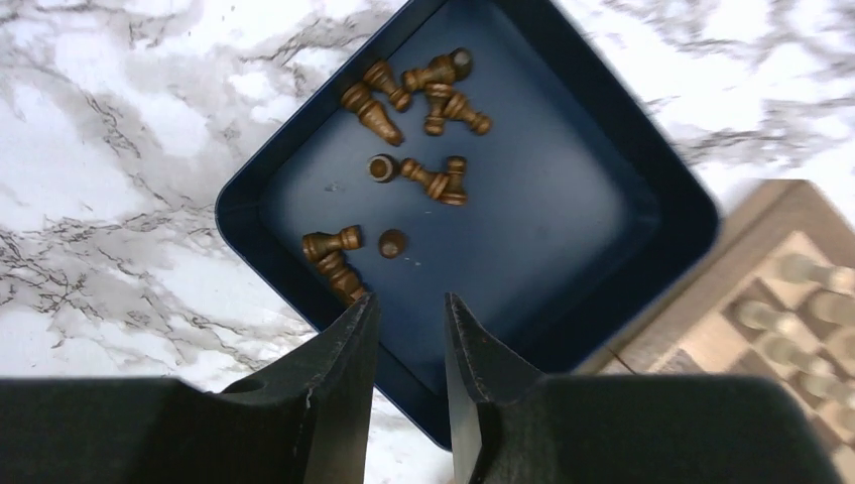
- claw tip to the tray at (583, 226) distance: 15.4 cm
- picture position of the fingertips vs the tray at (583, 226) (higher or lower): lower
